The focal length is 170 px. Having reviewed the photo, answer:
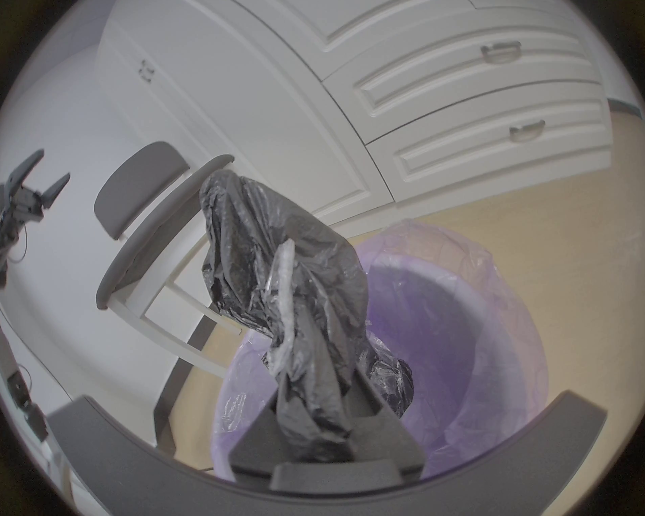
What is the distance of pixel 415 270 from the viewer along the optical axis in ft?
0.354

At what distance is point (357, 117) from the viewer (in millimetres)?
334

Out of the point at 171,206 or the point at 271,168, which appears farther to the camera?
the point at 271,168

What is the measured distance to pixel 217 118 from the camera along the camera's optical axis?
40.4 cm

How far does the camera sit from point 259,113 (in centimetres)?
37.8

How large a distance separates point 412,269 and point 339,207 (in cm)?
46.9

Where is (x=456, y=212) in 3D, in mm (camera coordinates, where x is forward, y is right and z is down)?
(403, 369, -126)

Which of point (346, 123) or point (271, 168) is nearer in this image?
point (346, 123)

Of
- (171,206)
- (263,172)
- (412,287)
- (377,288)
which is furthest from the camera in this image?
(263,172)

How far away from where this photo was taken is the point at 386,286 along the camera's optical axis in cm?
13.1

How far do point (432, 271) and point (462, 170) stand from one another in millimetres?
423

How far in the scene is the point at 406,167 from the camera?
385mm

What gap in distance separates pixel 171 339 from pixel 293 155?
0.534 meters

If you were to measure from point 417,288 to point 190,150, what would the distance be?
842mm

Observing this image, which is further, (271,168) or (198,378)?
(198,378)

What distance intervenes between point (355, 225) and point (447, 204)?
295 millimetres

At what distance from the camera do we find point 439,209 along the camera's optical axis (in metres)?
0.440

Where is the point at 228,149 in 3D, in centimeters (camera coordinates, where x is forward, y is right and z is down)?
(48.8, -31.7, -36.6)

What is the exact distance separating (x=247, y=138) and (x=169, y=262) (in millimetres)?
426

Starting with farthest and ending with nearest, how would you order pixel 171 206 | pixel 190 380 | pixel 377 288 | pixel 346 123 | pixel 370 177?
pixel 190 380, pixel 370 177, pixel 346 123, pixel 171 206, pixel 377 288

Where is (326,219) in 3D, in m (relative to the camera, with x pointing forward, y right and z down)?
(0.603, 0.016, -0.135)

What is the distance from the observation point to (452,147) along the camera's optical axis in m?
0.304

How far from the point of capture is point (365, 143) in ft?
1.234
